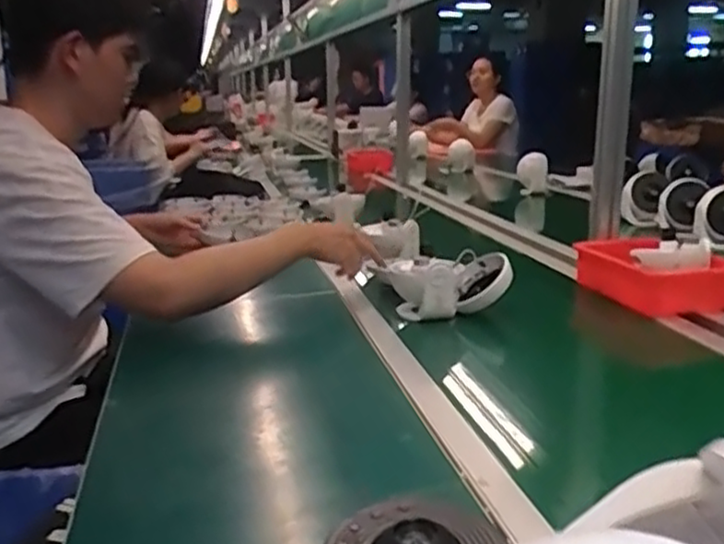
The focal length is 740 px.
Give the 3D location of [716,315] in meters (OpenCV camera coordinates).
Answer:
(0.564, 0.070, 1.175)

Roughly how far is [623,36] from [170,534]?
3.437ft

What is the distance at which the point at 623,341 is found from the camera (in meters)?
1.217

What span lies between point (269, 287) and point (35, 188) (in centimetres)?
37.7

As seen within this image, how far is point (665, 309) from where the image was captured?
3.835 ft

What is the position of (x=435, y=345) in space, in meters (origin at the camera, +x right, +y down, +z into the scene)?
(0.113, 0.113, 1.135)

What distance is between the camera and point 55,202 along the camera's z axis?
103.8 centimetres

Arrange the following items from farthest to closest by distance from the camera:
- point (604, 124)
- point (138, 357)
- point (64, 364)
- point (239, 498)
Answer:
1. point (604, 124)
2. point (64, 364)
3. point (138, 357)
4. point (239, 498)

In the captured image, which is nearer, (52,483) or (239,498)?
(239,498)

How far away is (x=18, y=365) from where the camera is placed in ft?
3.681

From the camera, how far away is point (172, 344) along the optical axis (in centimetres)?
99.9

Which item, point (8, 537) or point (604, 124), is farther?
point (604, 124)

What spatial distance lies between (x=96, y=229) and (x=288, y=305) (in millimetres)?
359

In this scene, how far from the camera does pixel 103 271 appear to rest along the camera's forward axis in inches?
40.92

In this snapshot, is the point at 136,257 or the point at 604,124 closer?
the point at 136,257

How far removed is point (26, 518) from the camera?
102.2cm

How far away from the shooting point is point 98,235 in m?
1.047

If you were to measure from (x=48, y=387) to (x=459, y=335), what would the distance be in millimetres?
646

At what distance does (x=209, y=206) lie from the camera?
1.908 m

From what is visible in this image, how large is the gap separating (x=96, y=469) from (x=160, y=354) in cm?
30.3

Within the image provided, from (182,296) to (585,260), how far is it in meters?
0.667

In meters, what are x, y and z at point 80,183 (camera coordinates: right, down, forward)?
(-0.406, -0.127, 1.063)

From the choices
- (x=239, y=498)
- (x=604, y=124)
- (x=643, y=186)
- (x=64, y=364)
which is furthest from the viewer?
(x=643, y=186)
